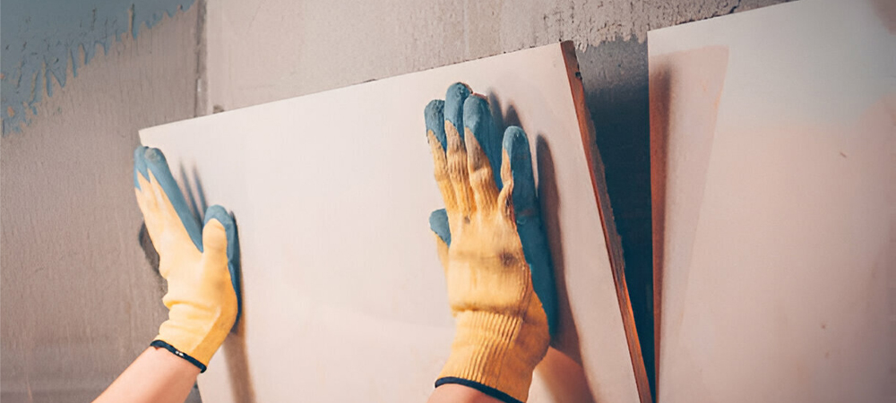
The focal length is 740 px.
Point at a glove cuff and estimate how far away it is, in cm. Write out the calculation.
Pixel: (178, 354)
Opposite edges: (152, 340), (207, 368)
Size in pixels = sqrt((207 - 152)**2 + (368 - 340)**2) = 62 px
Physical size ~ 6.0 cm
Depth = focal length * physical size / size in pixels = 740 * 6.0 / 62 = 71.6 cm
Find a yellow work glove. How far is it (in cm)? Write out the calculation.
Pixel: (189, 262)
Opposite edges: (157, 150), (205, 368)
Size in pixels = sqrt((205 - 157)**2 + (368 - 150)**2) = 223 px
Physical size ~ 22.2 cm
Depth = focal length * physical size / size in pixels = 740 * 22.2 / 223 = 73.7 cm
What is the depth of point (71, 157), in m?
0.871
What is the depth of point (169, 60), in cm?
81.8
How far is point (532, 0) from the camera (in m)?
0.607
